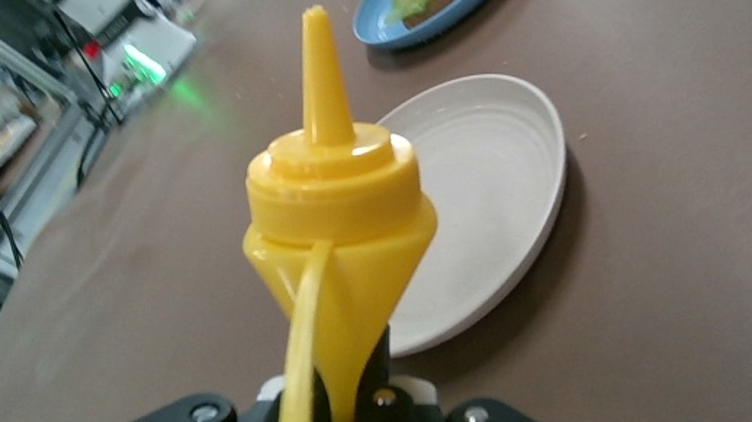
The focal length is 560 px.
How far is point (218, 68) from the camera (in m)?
0.905
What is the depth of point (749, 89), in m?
0.273
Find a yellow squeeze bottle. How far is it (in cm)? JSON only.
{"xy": [341, 229], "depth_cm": 11.7}
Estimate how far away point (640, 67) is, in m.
0.328
